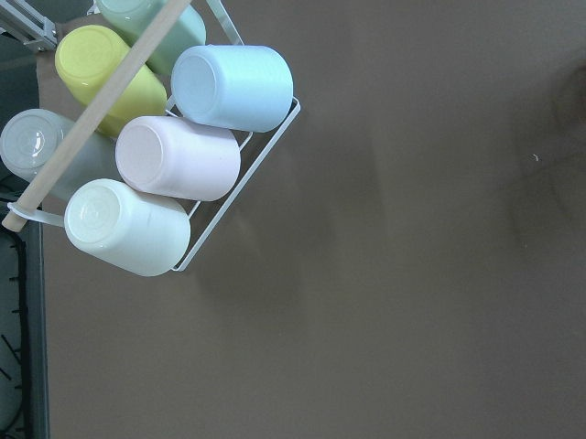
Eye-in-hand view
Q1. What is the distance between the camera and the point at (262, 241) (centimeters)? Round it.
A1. 46

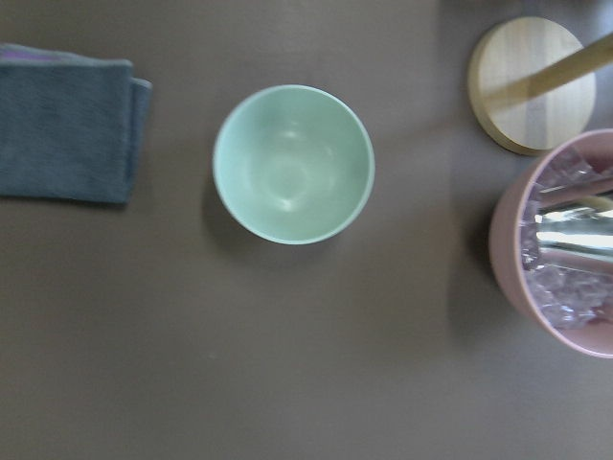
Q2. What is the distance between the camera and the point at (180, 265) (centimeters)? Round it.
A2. 40

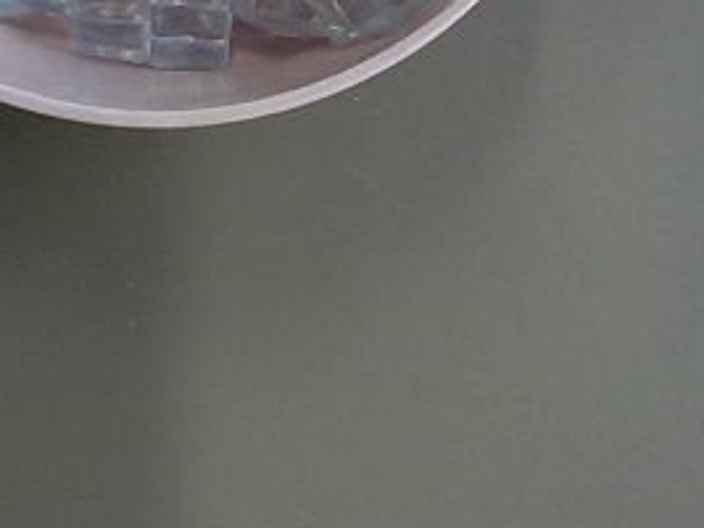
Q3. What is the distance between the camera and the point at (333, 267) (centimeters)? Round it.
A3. 36

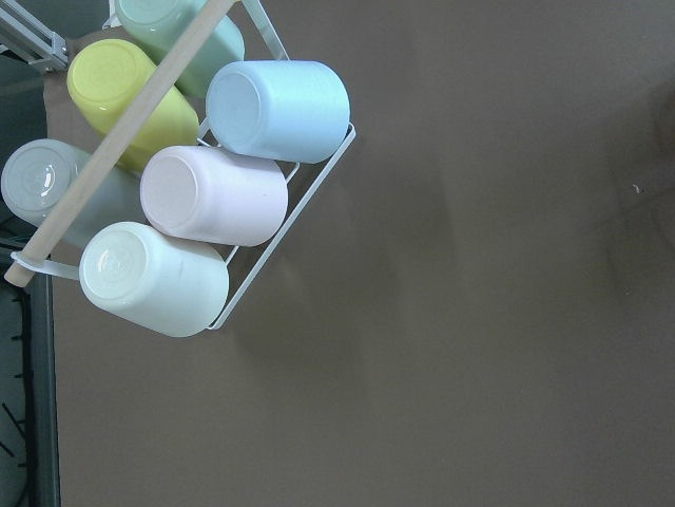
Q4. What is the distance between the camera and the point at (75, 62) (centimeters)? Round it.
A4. 33

